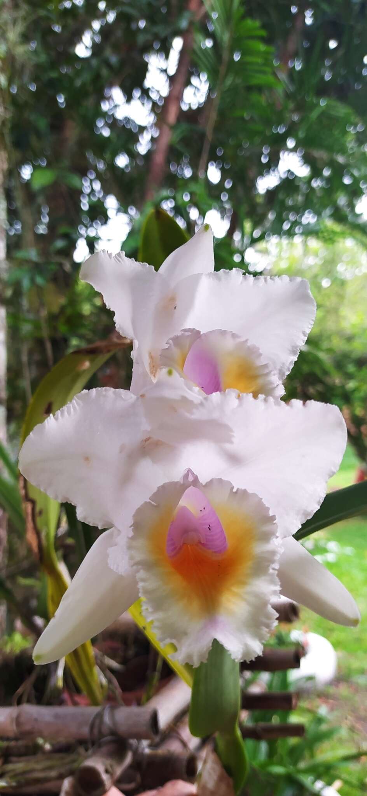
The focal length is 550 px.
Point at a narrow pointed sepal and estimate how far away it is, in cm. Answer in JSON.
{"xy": [88, 604], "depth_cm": 24.6}
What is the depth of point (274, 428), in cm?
22.9
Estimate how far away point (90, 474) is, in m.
0.23
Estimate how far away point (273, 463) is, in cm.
23.6
